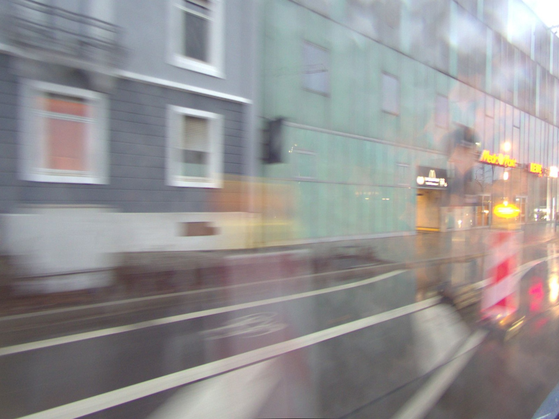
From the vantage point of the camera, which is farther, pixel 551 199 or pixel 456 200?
pixel 551 199

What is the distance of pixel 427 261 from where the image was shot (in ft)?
33.8

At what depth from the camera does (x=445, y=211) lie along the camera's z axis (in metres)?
20.5

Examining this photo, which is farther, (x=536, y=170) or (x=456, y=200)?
(x=536, y=170)

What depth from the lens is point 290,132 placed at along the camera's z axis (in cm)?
1331

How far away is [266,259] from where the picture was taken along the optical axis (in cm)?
852

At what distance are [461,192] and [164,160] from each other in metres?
18.4

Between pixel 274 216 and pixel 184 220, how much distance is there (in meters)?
3.51

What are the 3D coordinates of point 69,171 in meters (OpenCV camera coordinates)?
(-5.41, -0.95, 9.23)

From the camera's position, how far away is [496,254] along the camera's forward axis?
449 centimetres

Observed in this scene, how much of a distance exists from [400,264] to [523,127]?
984 inches

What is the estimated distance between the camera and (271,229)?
12917mm

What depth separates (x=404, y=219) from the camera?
1776 cm

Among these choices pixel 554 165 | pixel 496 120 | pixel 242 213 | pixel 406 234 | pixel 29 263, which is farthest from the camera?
pixel 554 165

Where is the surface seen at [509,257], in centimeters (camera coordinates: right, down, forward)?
(301, 61, 439)

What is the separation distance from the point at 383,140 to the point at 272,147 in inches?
276

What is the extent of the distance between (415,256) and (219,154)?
700cm

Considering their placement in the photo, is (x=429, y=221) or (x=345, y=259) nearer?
(x=345, y=259)

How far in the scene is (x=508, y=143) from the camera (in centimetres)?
2515

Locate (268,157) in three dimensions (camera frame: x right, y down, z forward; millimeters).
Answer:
(-393, -1762, 12191)

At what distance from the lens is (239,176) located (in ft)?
38.8

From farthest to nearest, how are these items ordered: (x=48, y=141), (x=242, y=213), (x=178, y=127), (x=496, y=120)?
(x=496, y=120), (x=242, y=213), (x=178, y=127), (x=48, y=141)

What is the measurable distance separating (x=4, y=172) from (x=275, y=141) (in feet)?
23.9
